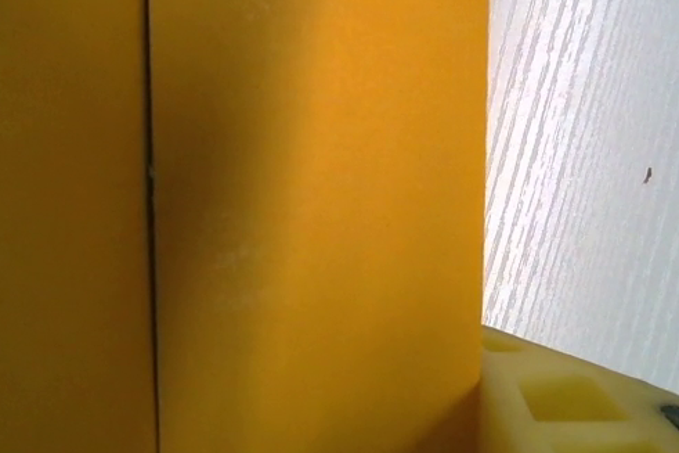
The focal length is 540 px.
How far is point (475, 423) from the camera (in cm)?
6.4
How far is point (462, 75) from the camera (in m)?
0.070
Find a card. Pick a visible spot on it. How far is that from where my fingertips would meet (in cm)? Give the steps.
Where the fingertips would meet: pixel (315, 356), depth ≈ 9.3 cm
Card: pixel (309, 129), depth ≈ 6.7 cm
Ahead = object depth − fingertip depth = 6.7 − 9.3 = -2.6 cm
Right of the fingertips ≈ -0.1 cm
Down from the fingertips ≈ -3.8 cm
Straight-line distance = √(ahead² + right² + down²) = √((-2.6)² + (-0.1)² + (-3.8)²) = 4.6 cm
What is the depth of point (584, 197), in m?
0.168
